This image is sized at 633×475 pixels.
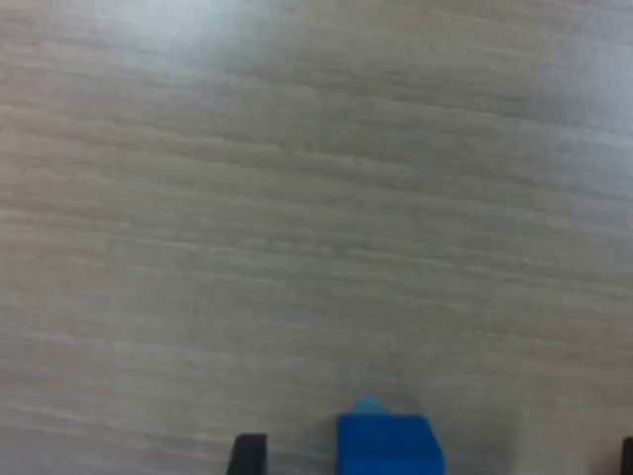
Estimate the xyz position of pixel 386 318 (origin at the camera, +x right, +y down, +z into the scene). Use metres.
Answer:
(0.020, 0.022, 0.171)

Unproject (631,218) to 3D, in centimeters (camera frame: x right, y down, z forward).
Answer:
(8.7, -0.6, 16.9)

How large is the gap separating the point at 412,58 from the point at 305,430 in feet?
0.354

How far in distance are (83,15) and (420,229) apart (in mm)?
106

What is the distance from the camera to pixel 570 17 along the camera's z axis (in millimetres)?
162

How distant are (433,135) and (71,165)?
98mm

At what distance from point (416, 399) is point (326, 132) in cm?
8.0

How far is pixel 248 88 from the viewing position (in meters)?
0.162

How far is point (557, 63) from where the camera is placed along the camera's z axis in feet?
0.535

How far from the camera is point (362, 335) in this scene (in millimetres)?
171

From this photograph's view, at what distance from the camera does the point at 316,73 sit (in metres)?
0.162

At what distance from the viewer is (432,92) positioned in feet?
0.535

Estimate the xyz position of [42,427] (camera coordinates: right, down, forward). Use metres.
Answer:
(-0.077, 0.053, 0.173)

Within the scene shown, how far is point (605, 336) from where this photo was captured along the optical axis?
0.567 feet

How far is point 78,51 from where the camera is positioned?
0.160 metres

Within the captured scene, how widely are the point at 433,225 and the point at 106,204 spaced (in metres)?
0.090

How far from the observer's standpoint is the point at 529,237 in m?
0.169
